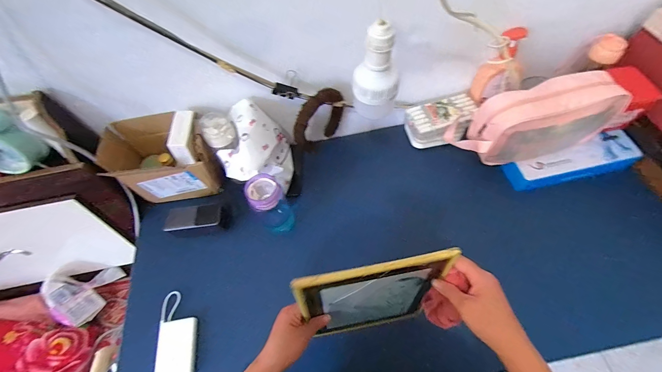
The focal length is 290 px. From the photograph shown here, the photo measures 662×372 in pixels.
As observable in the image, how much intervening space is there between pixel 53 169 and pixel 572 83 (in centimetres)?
110.4

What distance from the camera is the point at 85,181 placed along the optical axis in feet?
2.24

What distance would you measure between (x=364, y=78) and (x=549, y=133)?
431 millimetres

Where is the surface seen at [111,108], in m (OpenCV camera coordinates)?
(-0.800, -0.282, 1.049)

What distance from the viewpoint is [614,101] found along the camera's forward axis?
56.3 centimetres

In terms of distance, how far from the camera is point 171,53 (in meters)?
1.05

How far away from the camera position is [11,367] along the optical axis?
0.78m

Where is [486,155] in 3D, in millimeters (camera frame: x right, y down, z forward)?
(354, -69, 655)

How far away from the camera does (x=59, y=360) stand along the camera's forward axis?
0.82 metres

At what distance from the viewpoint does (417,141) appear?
75.1 cm

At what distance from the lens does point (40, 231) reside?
30.21 inches

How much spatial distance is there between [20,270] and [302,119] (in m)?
1.00

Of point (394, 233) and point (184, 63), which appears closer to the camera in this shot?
point (394, 233)

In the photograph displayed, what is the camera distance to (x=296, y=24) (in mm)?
689

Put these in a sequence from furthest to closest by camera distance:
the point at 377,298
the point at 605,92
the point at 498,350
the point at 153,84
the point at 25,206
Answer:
1. the point at 153,84
2. the point at 25,206
3. the point at 605,92
4. the point at 377,298
5. the point at 498,350

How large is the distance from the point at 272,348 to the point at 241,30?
656 mm

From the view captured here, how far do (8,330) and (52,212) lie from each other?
41.6cm

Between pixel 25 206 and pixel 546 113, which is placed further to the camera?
pixel 25 206

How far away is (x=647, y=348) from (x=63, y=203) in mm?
2269

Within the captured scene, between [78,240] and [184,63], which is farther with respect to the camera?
[184,63]

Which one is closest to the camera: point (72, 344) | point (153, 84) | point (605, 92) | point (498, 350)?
point (498, 350)

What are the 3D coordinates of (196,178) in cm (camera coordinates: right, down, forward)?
(-33.1, -1.9, 70.7)

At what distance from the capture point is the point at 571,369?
1333mm
